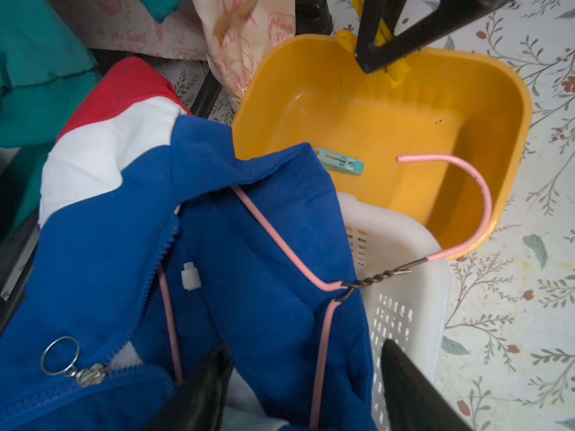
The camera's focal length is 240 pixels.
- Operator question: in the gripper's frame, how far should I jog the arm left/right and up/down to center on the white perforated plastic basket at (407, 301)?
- The sideways and vertical offset from the gripper's axis to the white perforated plastic basket at (407, 301) is 6.5 centimetres to the right and 2.5 centimetres down.
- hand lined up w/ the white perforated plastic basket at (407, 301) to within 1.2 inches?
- No.
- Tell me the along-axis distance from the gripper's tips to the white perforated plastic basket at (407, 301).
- Projected onto the approach axis, the distance from the fingertips to the white perforated plastic basket at (407, 301) comes to 5.0 centimetres.
